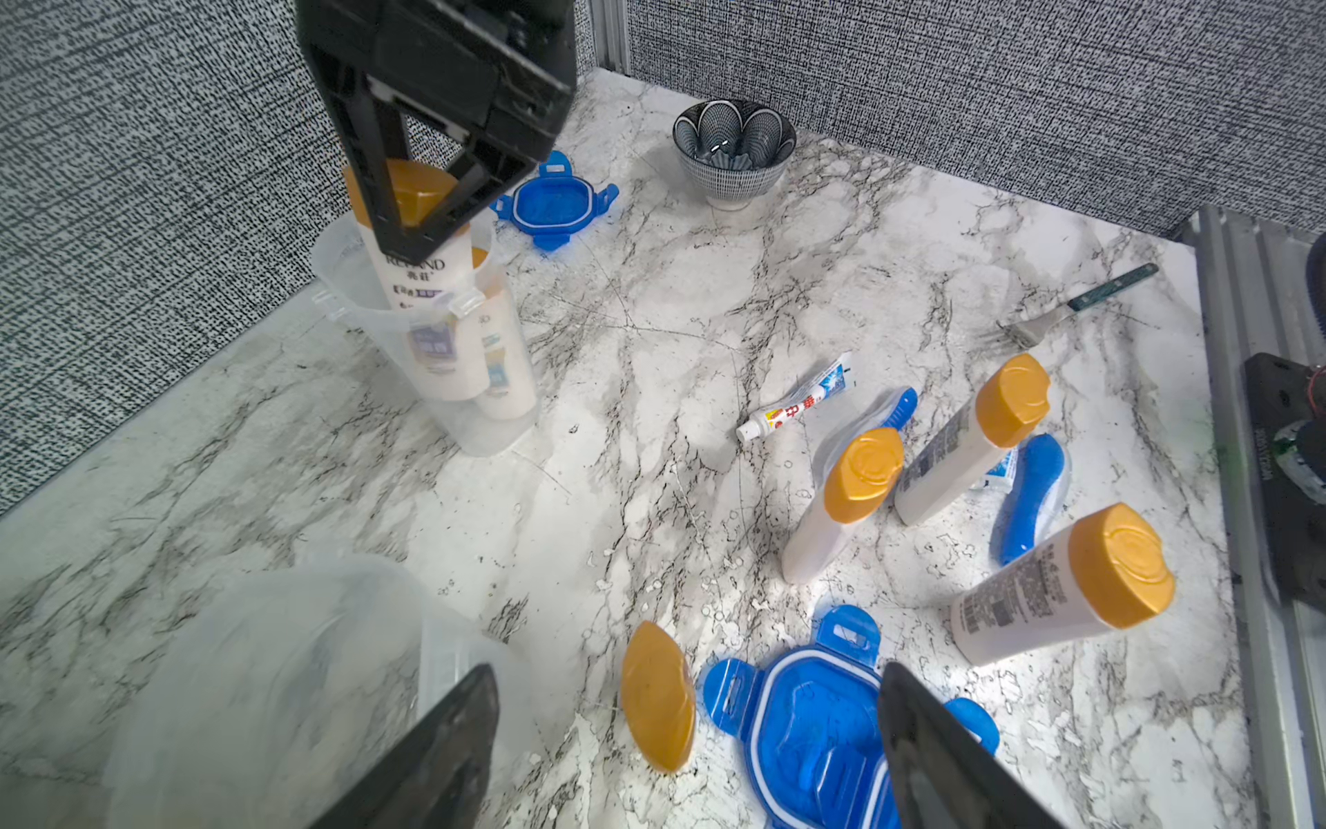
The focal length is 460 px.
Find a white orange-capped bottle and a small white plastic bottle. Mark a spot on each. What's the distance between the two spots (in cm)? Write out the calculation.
White orange-capped bottle: at (863, 476), depth ≈ 18.7 cm
Small white plastic bottle: at (1005, 410), depth ≈ 20.6 cm
Difference in the image plane ≈ 7.5 cm
Depth difference = 20.6 − 18.7 = 1.9 cm
Total distance = √(difference in the image plane² + depth difference²) = √(7.5² + 1.9²) = 7.7 cm
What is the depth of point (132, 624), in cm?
25.1
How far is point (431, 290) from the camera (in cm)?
19.7
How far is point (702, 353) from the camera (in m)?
0.362
